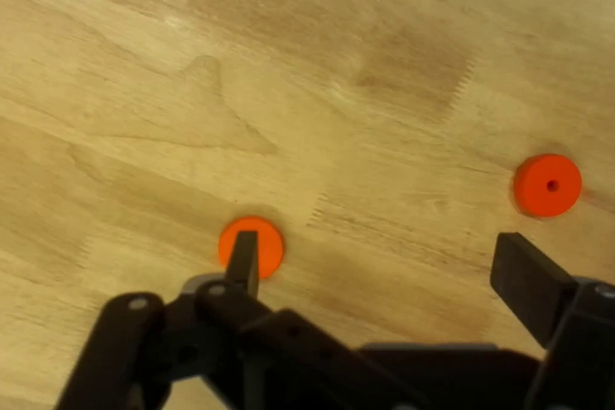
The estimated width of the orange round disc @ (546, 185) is 4 centimetres.
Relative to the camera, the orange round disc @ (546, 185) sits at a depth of 26 centimetres.
